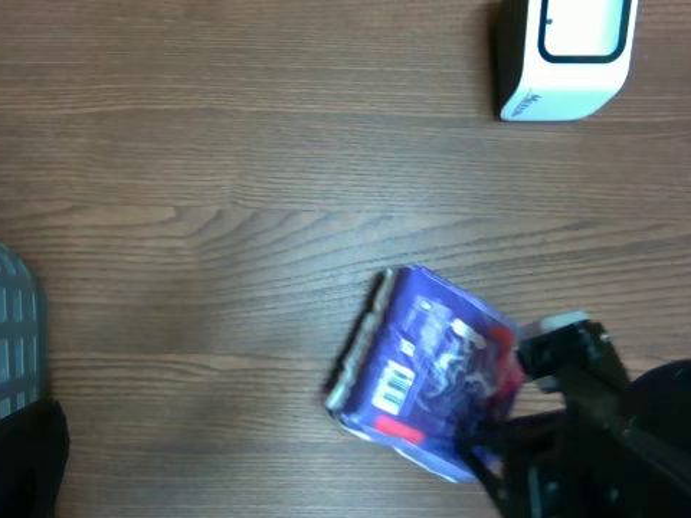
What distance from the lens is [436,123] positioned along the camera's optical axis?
43.4cm

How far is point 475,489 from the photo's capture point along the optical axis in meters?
0.40

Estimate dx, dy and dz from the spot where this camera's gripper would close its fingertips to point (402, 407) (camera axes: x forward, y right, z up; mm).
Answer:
(243, 49, -72)

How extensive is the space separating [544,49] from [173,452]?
1.438ft

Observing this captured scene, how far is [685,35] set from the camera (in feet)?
1.58

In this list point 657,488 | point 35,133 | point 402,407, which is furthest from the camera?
point 35,133

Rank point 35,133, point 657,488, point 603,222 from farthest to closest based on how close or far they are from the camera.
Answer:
1. point 603,222
2. point 35,133
3. point 657,488

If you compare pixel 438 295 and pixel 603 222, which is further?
pixel 603 222

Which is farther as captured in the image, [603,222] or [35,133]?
[603,222]

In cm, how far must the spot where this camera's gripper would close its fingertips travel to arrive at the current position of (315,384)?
30.5

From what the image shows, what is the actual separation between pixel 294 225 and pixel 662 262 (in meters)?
0.34

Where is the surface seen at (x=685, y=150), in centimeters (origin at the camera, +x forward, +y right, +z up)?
(46.7, 32.0, 10.3)

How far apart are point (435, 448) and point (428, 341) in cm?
7.6

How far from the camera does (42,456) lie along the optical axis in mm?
82

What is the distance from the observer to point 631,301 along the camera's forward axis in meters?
0.44

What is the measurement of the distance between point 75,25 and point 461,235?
0.39 m

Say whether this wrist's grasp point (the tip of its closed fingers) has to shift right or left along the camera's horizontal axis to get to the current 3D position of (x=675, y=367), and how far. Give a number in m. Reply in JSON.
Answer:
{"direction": "right", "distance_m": 0.145}

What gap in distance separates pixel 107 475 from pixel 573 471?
38.5cm

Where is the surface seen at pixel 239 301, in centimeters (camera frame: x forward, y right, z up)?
(38.9, -9.0, -3.6)

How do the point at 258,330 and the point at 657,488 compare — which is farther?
the point at 258,330

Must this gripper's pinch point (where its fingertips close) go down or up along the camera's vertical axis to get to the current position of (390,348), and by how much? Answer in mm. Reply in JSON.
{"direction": "down", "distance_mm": 31}

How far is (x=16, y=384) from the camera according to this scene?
284 mm

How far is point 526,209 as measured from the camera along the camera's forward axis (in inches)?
17.19

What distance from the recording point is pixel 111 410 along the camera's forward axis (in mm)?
365

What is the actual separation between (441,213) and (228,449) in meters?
0.27

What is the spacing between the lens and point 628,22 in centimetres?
38.6

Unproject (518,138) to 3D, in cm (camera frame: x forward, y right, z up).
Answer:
(44.4, 15.8, 11.0)
